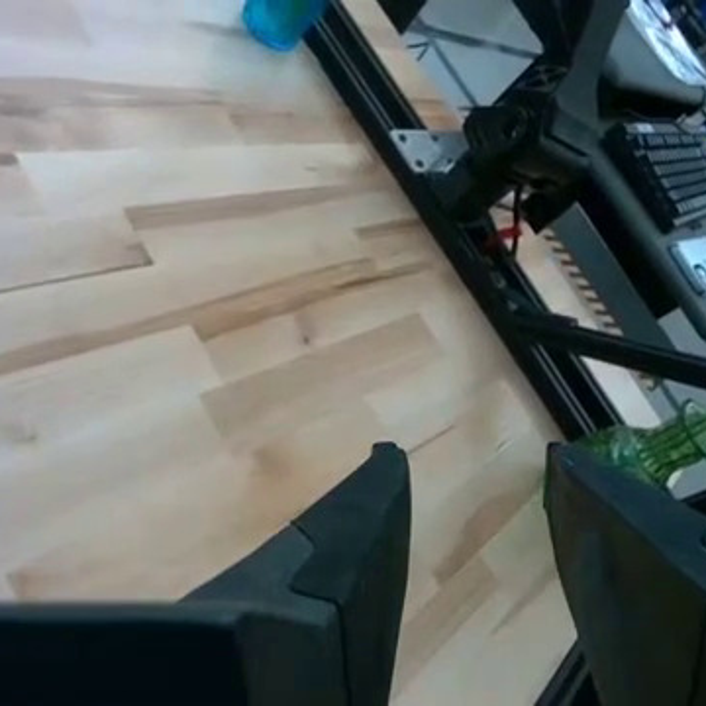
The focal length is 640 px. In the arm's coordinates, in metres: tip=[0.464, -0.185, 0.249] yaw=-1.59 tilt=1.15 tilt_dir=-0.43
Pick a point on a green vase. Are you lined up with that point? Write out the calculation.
Green vase: pixel (654, 450)
Where the gripper would land if lowered straight down: (43, 675)
Error right in the picture: about 0.339 m
Error up in the picture: about 0.183 m
Picture right, in the arm's axes = (cos(yaw), sin(yaw)) = (cos(-1.59), sin(-1.59)) = (-0.019, -1.000)
Picture up, in the arm's axes = (-sin(yaw), cos(yaw)) = (1.000, -0.019)
Move = error right * picture right + error up * picture up = 0.339 * (-0.019, -1.000) + 0.183 * (1.000, -0.019) = (0.177, -0.342) m
Target = tip + move = (0.464, -0.185) + (0.177, -0.342) = (0.641, -0.527) m
Distance to move = sqrt(0.177^2 + (-0.342)^2) = 0.385 m
Lined up (within 0.02 m)? 0.385 >= 0.02, so no
